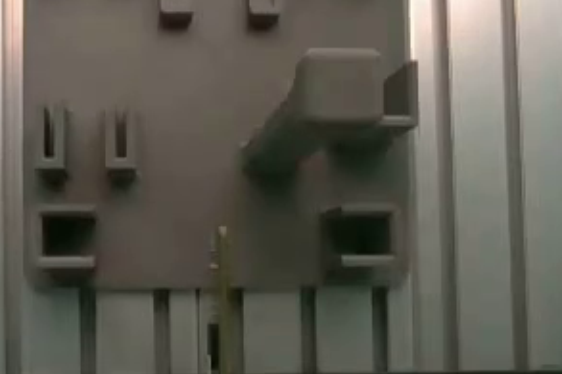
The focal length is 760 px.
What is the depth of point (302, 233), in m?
0.409
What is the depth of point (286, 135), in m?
0.316
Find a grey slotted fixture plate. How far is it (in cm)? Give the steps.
Pixel: (179, 4)
Edge pixels: (23, 88), (414, 82)
Size in pixels = sqrt((414 - 23)**2 + (88 - 82)**2) = 391 px
Physical size ~ 20.2 cm
Depth = focal length * physical size / size in pixels = 760 * 20.2 / 391 = 39.3 cm
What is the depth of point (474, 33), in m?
0.425
